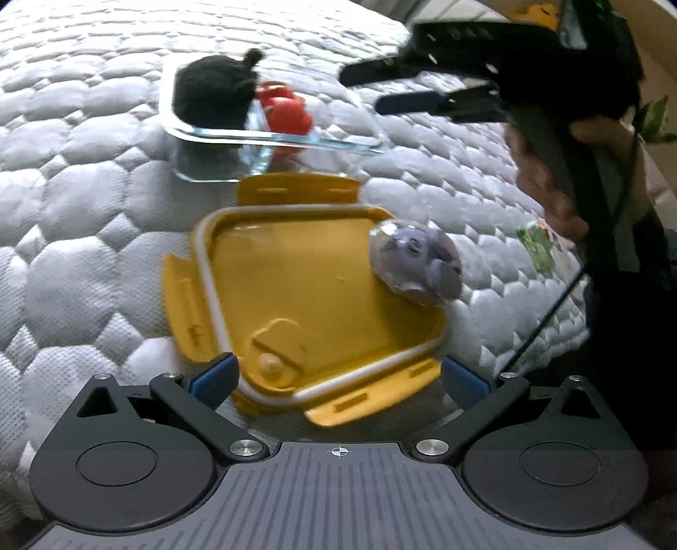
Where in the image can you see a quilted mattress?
(85,203)

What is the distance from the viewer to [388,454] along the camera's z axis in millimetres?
60

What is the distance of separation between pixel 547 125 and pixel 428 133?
35.0 centimetres

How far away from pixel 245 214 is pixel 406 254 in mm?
117

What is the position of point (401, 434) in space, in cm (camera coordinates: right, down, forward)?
(4.5, 11.2, 20.4)

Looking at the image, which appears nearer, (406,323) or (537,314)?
(406,323)

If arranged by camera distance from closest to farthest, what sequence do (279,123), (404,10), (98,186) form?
(98,186) → (279,123) → (404,10)

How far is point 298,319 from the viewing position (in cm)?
19.5

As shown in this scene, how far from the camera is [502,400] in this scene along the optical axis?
75mm

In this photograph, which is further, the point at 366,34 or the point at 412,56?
the point at 366,34

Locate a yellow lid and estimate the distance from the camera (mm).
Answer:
(313,292), 210 mm

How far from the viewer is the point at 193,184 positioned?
0.686ft

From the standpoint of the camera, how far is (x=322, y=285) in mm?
215

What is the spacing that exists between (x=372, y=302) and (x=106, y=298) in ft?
0.585

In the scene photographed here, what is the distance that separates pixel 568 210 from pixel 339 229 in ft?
0.549

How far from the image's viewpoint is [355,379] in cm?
18.9

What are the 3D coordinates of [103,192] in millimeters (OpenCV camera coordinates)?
(-165, -60, 171)

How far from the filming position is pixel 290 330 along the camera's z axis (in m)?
0.186

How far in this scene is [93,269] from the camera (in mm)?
148
